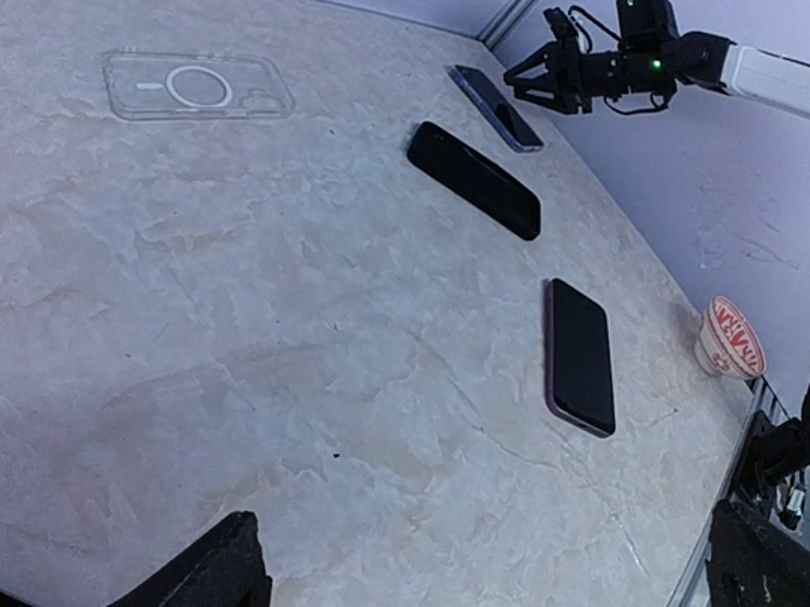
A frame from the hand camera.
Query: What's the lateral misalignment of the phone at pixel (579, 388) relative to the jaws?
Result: 8.1 centimetres right
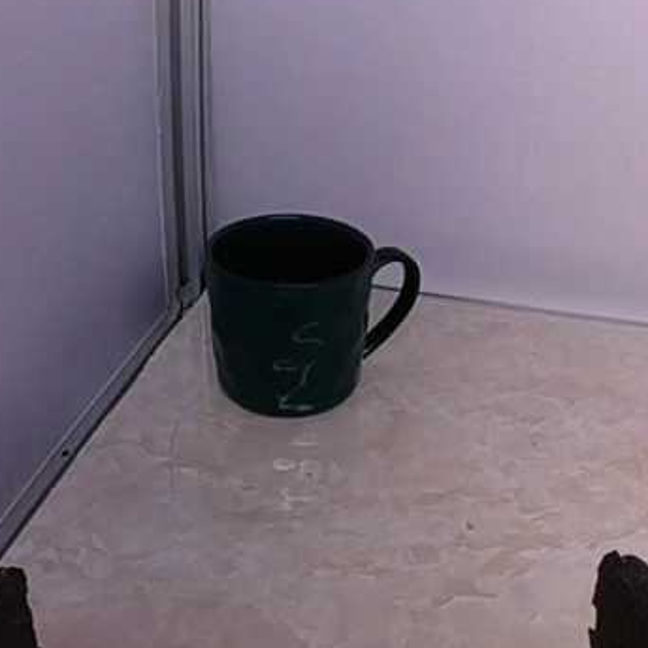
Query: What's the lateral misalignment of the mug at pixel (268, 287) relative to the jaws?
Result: 1.7 centimetres left
